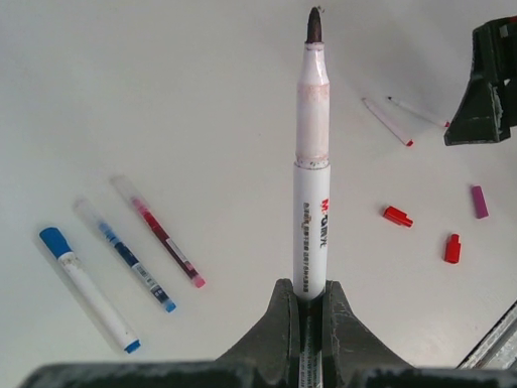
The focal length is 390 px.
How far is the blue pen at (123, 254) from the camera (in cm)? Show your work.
Physical span ≈ 14.8 cm
Endpoints: (77, 201), (172, 310)
Apparent span = √((172 − 77)² + (310 − 201)²) = 145 px
Depth = focal length × physical span ÷ apparent span = 390 × 14.8 ÷ 145 = 39.8 cm
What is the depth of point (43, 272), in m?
0.371
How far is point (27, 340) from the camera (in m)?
0.354
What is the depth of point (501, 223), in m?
0.489
